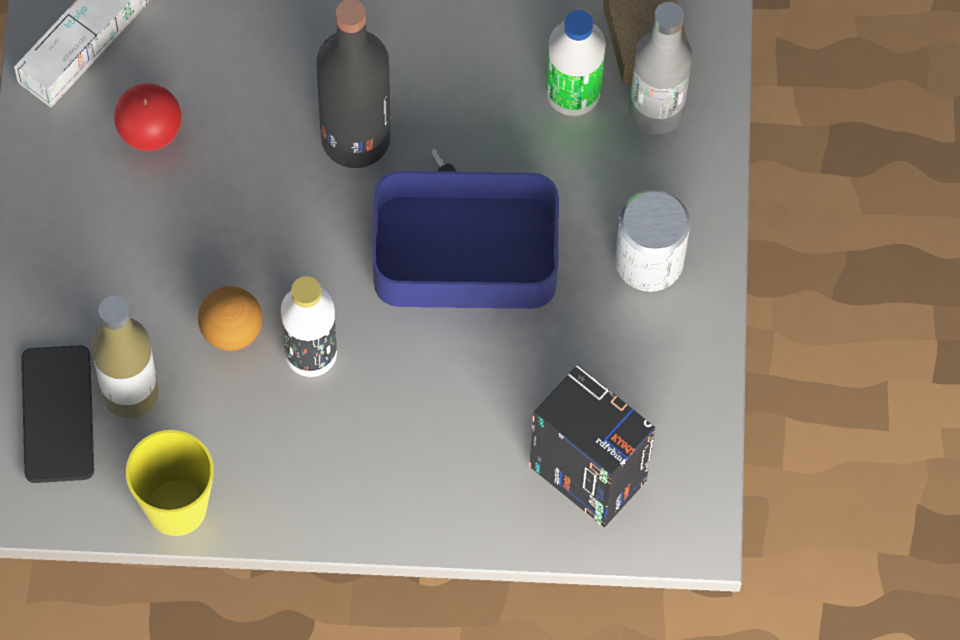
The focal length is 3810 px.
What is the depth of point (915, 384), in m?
4.74
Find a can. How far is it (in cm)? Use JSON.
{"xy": [652, 240], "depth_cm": 398.2}
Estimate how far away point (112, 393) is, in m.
3.96
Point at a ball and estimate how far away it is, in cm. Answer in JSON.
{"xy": [230, 318], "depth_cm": 399.1}
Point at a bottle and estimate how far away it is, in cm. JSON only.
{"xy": [353, 91], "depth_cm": 395.3}
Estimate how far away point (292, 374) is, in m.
4.04
